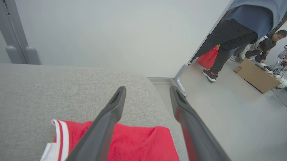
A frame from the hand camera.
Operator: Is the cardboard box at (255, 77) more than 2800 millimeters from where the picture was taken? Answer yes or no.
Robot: no
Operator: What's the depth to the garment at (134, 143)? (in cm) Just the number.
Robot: 18.8
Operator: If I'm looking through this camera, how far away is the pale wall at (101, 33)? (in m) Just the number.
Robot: 0.536
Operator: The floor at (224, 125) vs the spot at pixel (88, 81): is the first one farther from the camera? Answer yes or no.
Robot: yes
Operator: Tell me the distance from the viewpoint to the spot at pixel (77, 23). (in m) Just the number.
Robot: 0.471
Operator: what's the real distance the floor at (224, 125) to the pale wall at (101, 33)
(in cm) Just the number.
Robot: 121.3
